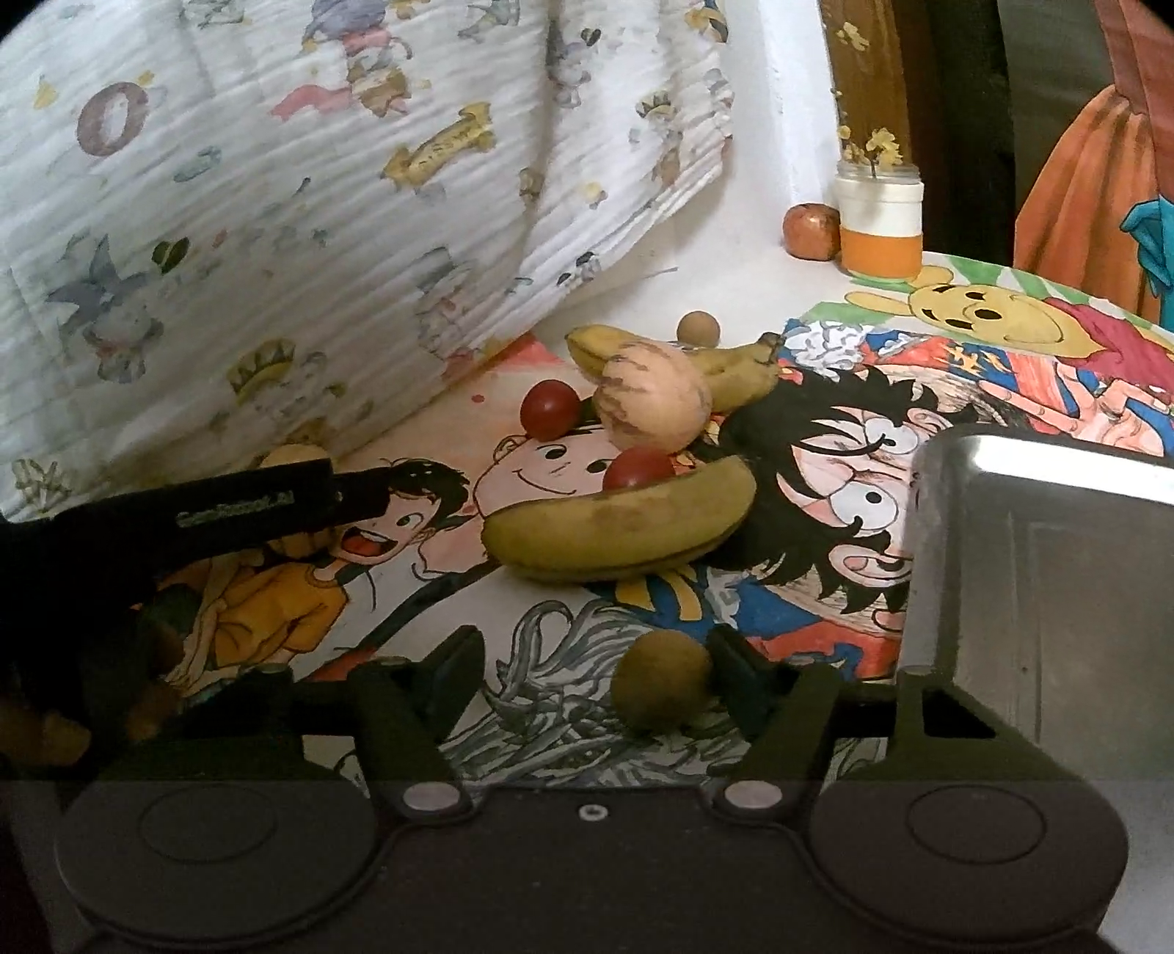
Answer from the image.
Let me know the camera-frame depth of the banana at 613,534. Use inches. Somewhere near 7.2 in.
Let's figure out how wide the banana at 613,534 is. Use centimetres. Close to 3.0 cm.
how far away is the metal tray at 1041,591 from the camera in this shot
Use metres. Roughly 0.148 m.
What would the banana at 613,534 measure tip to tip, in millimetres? 95 mm end to end.
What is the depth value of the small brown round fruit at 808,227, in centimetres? Estimated at 44.9 cm.
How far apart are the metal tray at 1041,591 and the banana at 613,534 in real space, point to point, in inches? Looks like 6.3 in.
